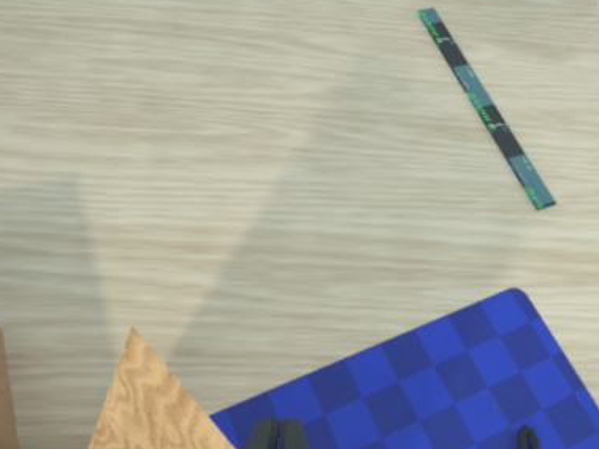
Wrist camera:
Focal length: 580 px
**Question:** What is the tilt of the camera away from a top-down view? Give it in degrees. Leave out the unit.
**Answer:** 30

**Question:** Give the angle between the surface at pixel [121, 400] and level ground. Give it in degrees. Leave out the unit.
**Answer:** 67

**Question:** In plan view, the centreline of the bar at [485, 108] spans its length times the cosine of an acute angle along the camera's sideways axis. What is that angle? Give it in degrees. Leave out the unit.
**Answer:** 70

